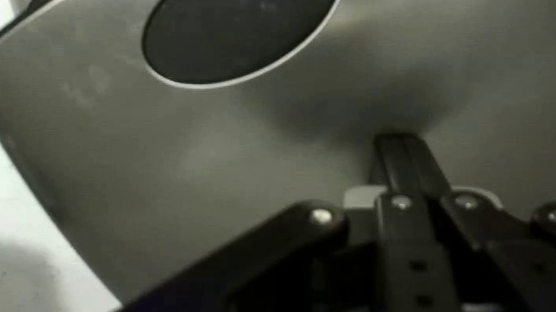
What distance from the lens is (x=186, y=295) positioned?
0.098m

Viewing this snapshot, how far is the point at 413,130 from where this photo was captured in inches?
7.03

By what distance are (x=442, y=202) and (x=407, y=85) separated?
0.178 feet

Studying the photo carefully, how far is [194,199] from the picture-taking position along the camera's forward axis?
189 millimetres

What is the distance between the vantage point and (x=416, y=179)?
141 millimetres

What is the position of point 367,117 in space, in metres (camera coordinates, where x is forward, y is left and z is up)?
(0.177, -0.028, 0.012)

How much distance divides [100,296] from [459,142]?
0.392 meters

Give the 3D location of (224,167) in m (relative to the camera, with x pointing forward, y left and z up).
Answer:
(0.184, 0.017, -0.003)

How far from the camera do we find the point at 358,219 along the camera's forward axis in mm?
131

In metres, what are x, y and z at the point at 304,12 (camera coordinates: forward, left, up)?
(0.165, -0.008, 0.042)

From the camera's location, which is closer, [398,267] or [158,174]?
[398,267]

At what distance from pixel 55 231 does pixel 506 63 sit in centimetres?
39.6

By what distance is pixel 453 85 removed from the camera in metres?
0.173

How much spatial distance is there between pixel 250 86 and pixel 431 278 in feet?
0.309

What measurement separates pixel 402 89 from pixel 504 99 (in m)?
0.033

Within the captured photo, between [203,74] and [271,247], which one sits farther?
[203,74]

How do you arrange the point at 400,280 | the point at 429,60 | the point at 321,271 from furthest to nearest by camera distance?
the point at 429,60, the point at 321,271, the point at 400,280

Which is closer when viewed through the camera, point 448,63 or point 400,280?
point 400,280

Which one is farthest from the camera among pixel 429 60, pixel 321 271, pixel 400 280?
pixel 429 60

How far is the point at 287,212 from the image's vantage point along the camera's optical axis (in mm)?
123

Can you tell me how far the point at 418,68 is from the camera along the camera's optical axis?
0.559 feet

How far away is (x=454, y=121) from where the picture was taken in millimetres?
178
